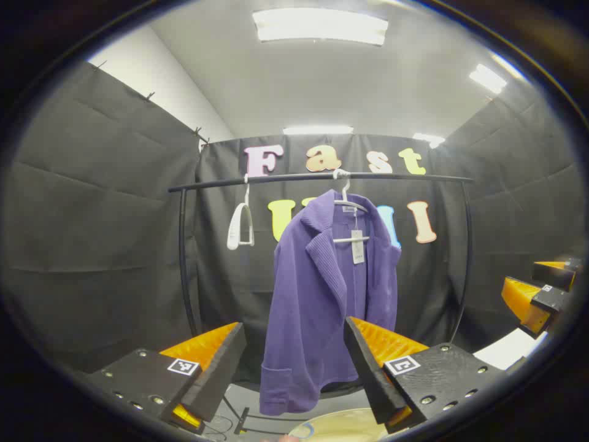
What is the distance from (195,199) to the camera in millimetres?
1192

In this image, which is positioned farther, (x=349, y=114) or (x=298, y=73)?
(x=349, y=114)

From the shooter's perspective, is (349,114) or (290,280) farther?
(349,114)

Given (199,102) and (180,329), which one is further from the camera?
(199,102)

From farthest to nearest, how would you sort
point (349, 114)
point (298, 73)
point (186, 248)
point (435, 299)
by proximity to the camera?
point (349, 114), point (298, 73), point (186, 248), point (435, 299)

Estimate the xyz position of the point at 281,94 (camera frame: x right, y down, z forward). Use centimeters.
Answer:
(-15.2, -191.3, 209.6)

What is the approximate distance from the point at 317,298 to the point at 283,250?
0.395 ft

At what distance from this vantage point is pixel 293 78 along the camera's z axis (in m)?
1.798

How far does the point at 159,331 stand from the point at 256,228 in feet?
2.876

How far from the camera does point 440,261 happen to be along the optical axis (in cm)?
85.7

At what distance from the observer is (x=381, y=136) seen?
4.167ft

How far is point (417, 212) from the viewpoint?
38.74 inches

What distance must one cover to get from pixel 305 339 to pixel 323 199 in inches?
13.03

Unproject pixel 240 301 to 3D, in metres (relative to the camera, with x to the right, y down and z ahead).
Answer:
(-0.287, 0.490, 0.950)

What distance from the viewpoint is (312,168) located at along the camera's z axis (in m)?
1.255

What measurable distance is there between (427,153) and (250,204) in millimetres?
1342

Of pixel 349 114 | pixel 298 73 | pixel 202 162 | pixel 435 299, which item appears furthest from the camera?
pixel 349 114

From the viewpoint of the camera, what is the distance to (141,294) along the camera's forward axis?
670 millimetres

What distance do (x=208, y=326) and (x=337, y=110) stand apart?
300.7cm

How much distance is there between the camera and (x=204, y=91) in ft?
6.465

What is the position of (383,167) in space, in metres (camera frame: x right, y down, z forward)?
(0.586, -0.397, 1.159)

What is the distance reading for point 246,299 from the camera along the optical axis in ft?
3.111

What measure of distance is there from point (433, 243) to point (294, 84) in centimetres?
243.2
